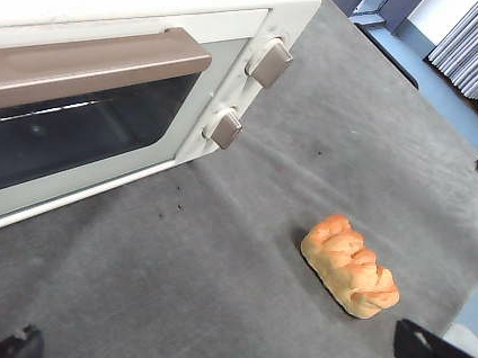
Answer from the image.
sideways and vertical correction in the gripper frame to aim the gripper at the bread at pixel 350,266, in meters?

Right: 0.121 m; down: 0.144 m.

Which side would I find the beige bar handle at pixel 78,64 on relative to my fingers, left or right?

Left.

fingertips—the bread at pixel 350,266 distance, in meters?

0.381 m.

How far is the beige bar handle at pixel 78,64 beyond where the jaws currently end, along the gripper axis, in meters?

0.129 m.

